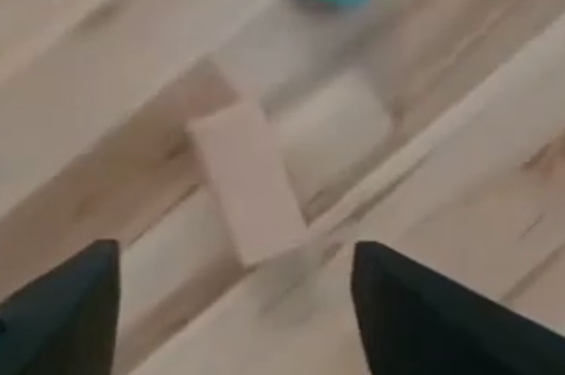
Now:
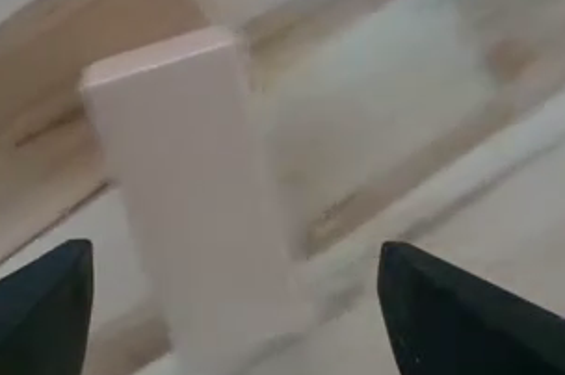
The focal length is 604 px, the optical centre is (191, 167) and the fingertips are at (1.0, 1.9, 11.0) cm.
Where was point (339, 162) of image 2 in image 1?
[316, 169]
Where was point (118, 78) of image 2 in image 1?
[208, 122]
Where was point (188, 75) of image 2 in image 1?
[239, 119]
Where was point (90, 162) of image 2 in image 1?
[188, 174]
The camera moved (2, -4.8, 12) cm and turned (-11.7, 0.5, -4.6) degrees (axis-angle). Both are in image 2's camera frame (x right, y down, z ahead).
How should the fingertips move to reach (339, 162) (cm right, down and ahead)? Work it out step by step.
Same point in image 1: (316, 169)
Lens distortion: small
With the camera's turn undone = (316, 169) rotated by (11.7, -0.5, 4.6) degrees = (317, 54)
Shift in y = 54 - 162 = -108 px
Pixels from centre = 54 - 167 = -113 px
Depth = (focal length · move down - pixels from centre · move ahead) / shift = (604 · (-4.8) - (-113) · 12) / (-108) = (-2899.2 - (-1356)) / (-108) = -1543.2 / (-108) = 14.3 cm
Right of the camera = (x - centre x) · depth / focal length = (339 - 191) · 14.3 / 604 = 3.5 cm
Down from the camera = (y - centre y) · depth / focal length = (162 - 167) · 14.3 / 604 = -0.1 cm
Offset = (right, down, depth) - fingertips = (3.5, -0.1, 14.3) - (1.0, 1.9, 11.0) = (2.5, -2.0, 3.3) cm
Would the fingertips close on that exact spot? no
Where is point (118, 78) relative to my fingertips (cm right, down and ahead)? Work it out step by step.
Same point in image 1: (208, 122)
Lens distortion: small
With the camera's turn undone = (208, 122) rotated by (11.7, -0.5, 4.6) degrees = (212, -4)
Shift in x = 212 - 118 = 94 px
Pixels from centre = 212 - 191 = 21 px
Depth = (focal length · move right - pixels from centre · move ahead) / shift = (604 · 2 - 21 · 12) / 94 = (1208 - 252) / 94 = 956 / 94 = 10.2 cm
Right of the camera = (x - centre x) · depth / focal length = (118 - 191) · 10.2 / 604 = -1.2 cm
Down from the camera = (y - centre y) · depth / focal length = (78 - 167) · 10.2 / 604 = -1.5 cm
Offset = (right, down, depth) - fingertips = (-1.2, -1.5, 10.2) - (1.0, 1.9, 11.0) = (-2.2, -3.4, -0.8) cm
Would the fingertips close on that exact spot? no
